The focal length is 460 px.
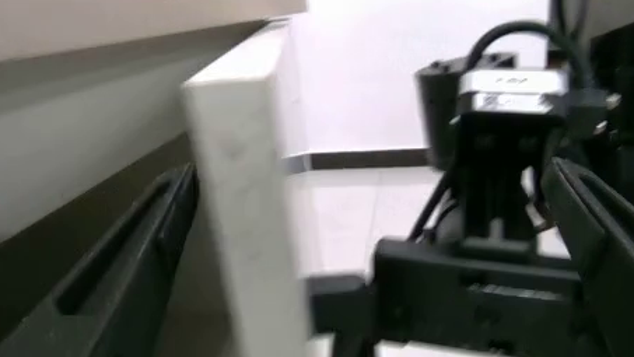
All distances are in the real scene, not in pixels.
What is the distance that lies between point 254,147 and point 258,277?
0.116ft

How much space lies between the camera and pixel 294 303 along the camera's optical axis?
0.416ft

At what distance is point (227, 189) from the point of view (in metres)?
0.112

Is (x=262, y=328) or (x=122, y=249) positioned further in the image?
(x=262, y=328)

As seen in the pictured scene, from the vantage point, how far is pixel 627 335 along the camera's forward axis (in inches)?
3.52

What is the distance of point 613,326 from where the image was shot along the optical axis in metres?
0.095

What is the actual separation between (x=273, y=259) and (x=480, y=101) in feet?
0.386

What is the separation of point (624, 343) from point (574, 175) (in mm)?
44

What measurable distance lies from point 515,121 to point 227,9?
15.8 cm

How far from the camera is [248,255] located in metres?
0.118

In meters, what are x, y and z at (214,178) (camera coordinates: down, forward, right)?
(0.000, 0.111, -0.024)

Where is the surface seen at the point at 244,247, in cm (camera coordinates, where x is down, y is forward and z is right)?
(1.8, 11.7, -1.8)

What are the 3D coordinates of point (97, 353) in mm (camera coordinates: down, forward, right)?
(28, 74, -35)

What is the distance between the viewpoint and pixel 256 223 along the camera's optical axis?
0.376 ft

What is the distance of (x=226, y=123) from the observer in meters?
0.106

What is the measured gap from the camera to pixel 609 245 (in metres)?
0.095

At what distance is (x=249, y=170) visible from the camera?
0.110 meters

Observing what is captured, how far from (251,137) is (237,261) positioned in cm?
3.3
